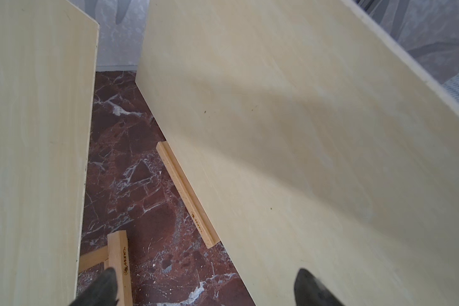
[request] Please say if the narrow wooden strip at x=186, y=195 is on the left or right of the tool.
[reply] Left, I think.
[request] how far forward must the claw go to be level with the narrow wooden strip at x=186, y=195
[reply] Approx. 232mm.
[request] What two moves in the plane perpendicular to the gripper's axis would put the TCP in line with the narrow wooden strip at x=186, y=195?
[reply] You'd move 33mm left and 129mm down.
